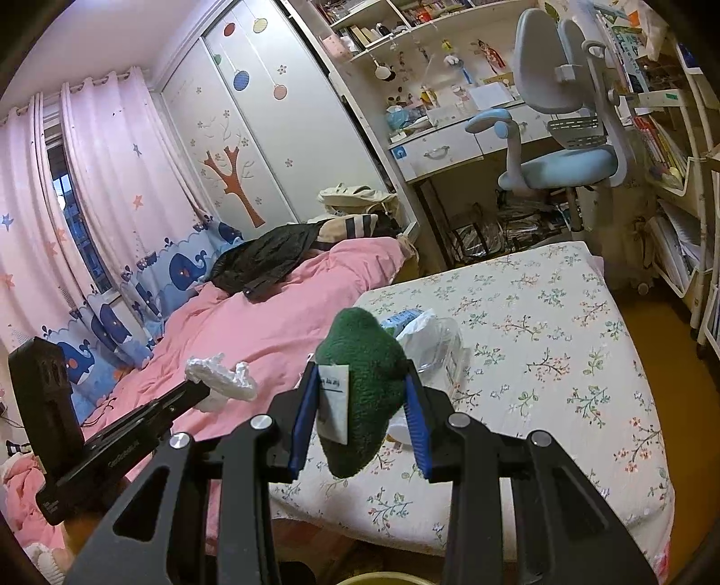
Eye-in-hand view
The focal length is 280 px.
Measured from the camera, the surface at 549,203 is 124.2 cm away.
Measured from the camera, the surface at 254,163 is 145.2 cm away.
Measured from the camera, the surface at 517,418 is 22.2 cm away.
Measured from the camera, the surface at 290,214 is 156.1 cm away.
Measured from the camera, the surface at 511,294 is 39.9 cm away.
